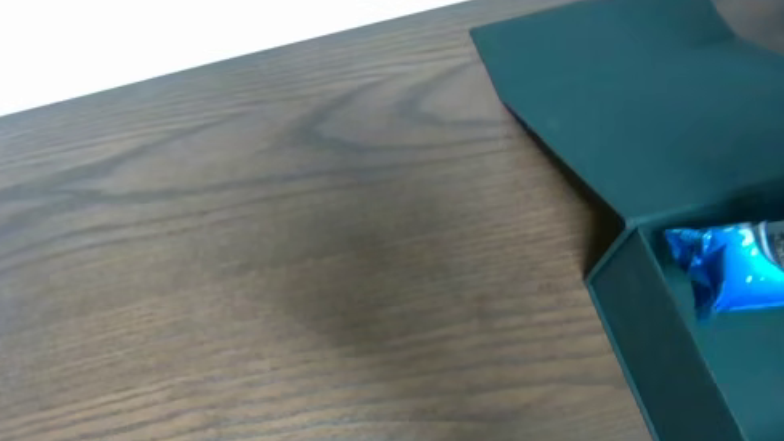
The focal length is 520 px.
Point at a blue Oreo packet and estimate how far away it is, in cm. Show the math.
Location: (779, 263)
Opposite edges: (765, 222), (772, 307)
Apparent size = √((772 - 765)² + (307 - 222)²) = 85 px
Actual size ≈ 4.2 cm
Distance = focal length × actual size / apparent size = 520 × 4.2 / 85 = 25.7 cm
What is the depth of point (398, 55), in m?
0.444
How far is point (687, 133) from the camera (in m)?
0.329
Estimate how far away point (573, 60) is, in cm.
42.1
